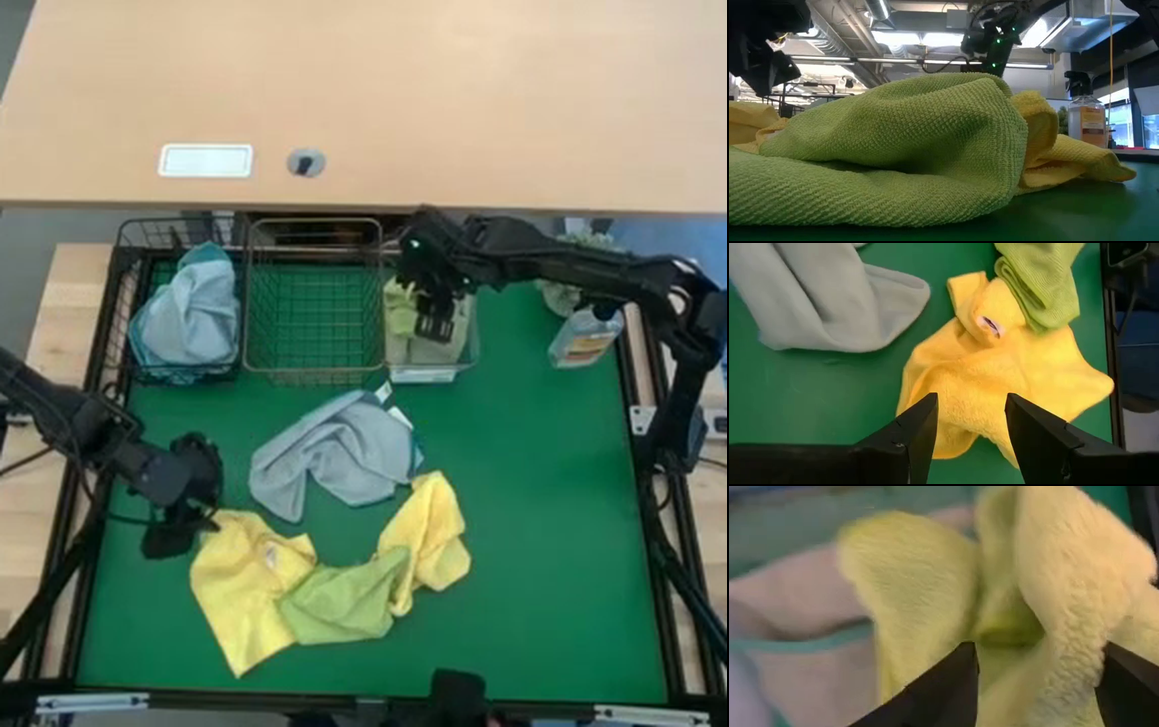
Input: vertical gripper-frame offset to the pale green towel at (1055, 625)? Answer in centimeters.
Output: up 1.7
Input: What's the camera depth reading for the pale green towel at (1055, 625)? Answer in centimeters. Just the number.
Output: 9.5
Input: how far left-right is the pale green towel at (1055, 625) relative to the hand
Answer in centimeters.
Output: right 0.4
